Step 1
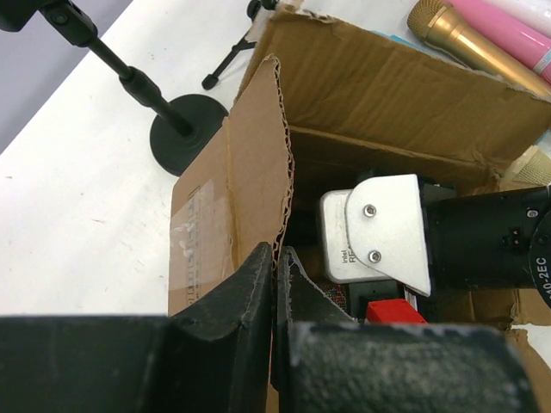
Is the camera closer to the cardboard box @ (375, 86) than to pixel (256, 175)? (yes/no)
no
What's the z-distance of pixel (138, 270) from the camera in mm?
465 millimeters
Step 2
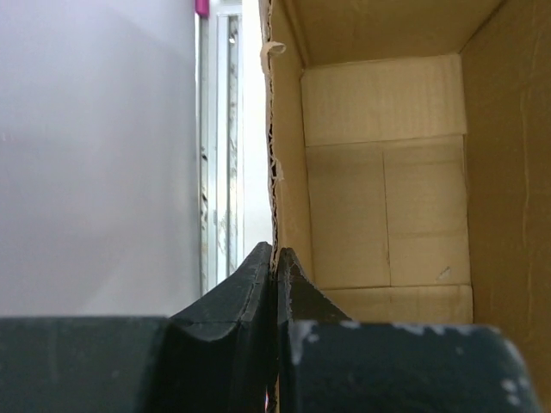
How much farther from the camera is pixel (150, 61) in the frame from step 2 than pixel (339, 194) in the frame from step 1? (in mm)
113 millimeters
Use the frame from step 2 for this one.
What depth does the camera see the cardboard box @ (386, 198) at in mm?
284 millimeters
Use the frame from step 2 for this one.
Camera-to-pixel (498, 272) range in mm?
235 millimeters
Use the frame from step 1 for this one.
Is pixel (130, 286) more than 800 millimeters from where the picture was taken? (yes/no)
no
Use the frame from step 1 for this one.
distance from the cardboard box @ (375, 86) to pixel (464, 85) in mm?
53 millimeters
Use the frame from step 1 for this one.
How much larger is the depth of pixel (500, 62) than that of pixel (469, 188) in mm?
101 millimeters
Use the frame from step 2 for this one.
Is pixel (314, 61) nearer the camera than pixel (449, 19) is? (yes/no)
no
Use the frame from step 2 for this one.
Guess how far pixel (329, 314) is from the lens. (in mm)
78 millimeters
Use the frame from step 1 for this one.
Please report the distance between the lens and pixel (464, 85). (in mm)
207 millimeters
